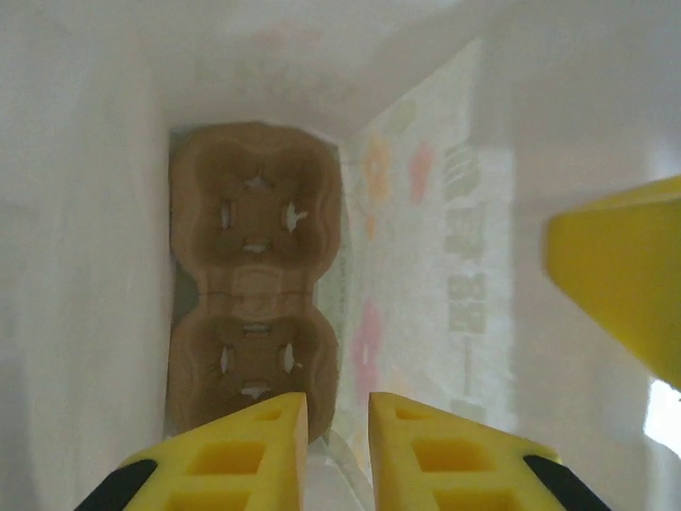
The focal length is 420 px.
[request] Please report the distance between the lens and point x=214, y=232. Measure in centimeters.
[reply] 28.3 cm, roughly.
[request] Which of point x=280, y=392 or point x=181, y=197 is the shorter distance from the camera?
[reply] Closer: point x=181, y=197
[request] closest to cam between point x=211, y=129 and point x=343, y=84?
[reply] The nearer one is point x=343, y=84.
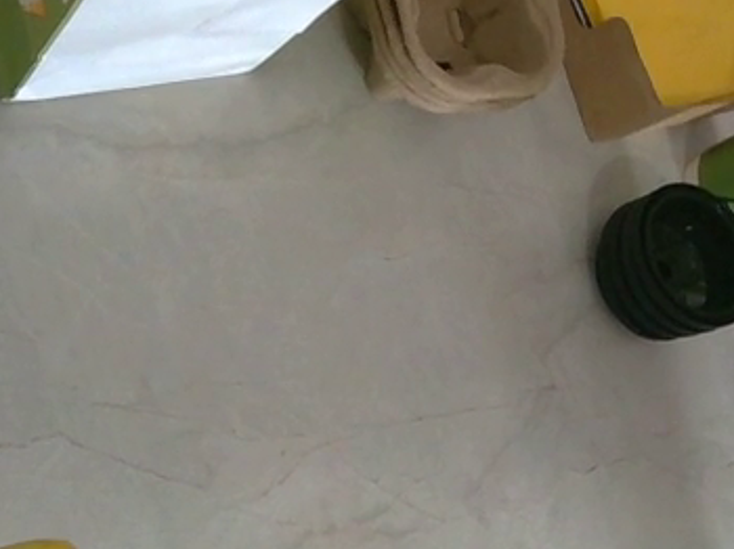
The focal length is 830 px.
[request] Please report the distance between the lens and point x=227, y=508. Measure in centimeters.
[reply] 34.2 cm, roughly.
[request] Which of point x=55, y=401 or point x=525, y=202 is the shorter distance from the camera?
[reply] Closer: point x=55, y=401
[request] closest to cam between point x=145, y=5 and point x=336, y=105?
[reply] The nearer one is point x=145, y=5.
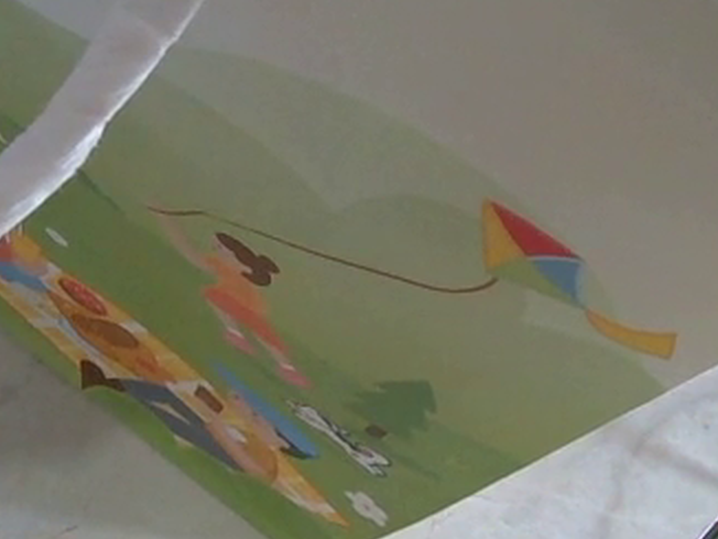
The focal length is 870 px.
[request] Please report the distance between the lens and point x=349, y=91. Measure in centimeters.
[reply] 9.9 cm, roughly.
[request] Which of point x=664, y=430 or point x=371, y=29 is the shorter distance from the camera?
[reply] Closer: point x=371, y=29
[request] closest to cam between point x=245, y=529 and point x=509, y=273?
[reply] The nearer one is point x=509, y=273.
